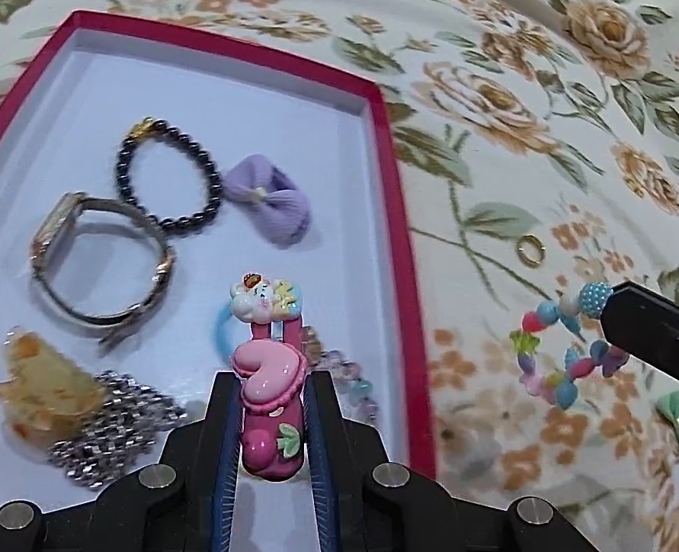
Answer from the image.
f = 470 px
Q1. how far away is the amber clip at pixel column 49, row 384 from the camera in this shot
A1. The amber clip at pixel column 49, row 384 sits 13.3 cm from the camera.

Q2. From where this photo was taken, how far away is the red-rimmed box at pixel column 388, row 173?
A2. The red-rimmed box at pixel column 388, row 173 sits 26.2 cm from the camera.

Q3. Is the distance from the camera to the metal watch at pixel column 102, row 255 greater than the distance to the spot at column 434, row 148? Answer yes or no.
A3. no

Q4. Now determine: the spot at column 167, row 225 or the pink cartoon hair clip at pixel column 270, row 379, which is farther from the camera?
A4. Of the spot at column 167, row 225 and the pink cartoon hair clip at pixel column 270, row 379, the one sitting further away is the spot at column 167, row 225.

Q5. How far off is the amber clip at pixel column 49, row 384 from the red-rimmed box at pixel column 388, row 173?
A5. The distance of the red-rimmed box at pixel column 388, row 173 from the amber clip at pixel column 49, row 384 is about 20.3 cm.

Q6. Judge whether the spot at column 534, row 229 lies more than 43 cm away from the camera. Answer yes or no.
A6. no

